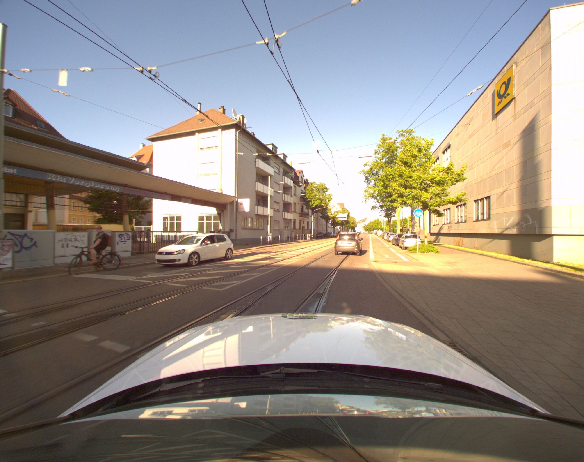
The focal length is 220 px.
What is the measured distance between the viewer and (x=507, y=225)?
13350mm

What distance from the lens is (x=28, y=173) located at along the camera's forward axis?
9.51 m

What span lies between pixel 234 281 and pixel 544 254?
14.6 m

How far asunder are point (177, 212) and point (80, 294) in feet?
72.3

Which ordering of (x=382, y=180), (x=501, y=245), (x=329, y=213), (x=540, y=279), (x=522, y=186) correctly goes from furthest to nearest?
1. (x=329, y=213)
2. (x=382, y=180)
3. (x=501, y=245)
4. (x=522, y=186)
5. (x=540, y=279)

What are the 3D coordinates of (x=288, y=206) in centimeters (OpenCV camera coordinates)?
(-142, -408, 3891)

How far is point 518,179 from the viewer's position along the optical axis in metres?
12.4

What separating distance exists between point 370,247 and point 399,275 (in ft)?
48.6

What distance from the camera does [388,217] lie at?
4343 cm

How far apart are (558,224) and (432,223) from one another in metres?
20.6

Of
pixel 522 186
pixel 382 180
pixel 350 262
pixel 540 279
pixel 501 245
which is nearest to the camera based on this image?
pixel 540 279

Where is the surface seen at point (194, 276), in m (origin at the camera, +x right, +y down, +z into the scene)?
(-3.34, 1.52, 7.20)

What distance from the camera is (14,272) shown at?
25.2 ft

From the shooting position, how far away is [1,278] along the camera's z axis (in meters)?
6.94

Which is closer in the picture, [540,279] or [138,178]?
[540,279]

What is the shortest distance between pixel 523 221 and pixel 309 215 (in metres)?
40.0

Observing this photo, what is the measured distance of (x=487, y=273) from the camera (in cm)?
842

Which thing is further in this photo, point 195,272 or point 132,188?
point 132,188

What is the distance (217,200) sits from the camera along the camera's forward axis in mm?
21279

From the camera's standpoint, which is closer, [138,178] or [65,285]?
[65,285]

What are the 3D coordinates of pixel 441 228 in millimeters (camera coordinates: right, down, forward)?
(17083, -143, 25632)

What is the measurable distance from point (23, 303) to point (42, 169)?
9.11 meters

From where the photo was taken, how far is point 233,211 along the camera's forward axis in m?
22.8
